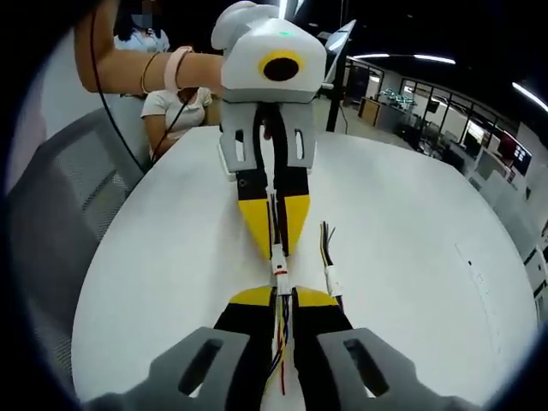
(1) The seated person at [175, 106] is how far from the camera in cm? Tell me briefly.
Solution: I'd say 57.2 cm.
(2) Need depth of the white connector at [332, 279] from the camera. Measure in cm. Tell me briefly.
Solution: Around 16.7 cm.
(3) Quick one: depth of point [399, 303] in cm? Tell me briefly.
Solution: 14.4 cm, roughly.
(4) Point [384, 279] is less than 8 cm from camera, true? (yes/no)
Solution: no
